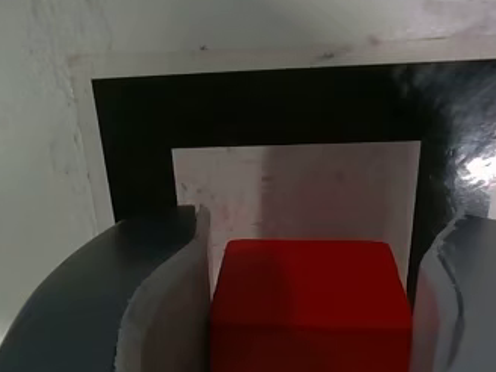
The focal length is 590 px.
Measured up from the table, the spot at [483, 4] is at 0.0 cm.
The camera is 14.3 cm above the table.
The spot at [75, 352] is 8.1 cm above the table.
